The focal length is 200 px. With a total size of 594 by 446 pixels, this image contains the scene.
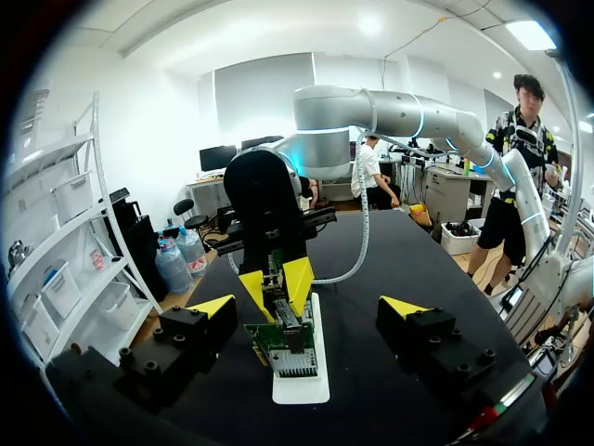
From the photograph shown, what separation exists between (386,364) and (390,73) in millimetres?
3500

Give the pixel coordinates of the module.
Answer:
[277, 271]

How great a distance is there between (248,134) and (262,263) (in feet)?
9.959

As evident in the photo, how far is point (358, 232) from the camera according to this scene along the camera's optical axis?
2.031 feet

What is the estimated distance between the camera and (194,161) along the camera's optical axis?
2.561 metres

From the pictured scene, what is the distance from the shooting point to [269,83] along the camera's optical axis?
7.754ft

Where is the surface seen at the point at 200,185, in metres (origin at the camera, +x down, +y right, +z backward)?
(-0.561, -1.423, -2.303)

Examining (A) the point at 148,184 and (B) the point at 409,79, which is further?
(B) the point at 409,79

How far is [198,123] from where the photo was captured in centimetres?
255.0

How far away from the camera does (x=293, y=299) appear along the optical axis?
162mm

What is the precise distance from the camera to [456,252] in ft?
4.952

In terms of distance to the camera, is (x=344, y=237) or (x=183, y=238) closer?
(x=344, y=237)

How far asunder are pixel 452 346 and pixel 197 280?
1.940 m

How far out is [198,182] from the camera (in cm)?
231.9

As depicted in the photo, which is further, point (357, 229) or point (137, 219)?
point (137, 219)

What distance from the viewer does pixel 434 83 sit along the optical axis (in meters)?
2.065

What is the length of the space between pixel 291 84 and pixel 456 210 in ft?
9.117

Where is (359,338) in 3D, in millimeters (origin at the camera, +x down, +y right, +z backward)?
(187, 90, -282)
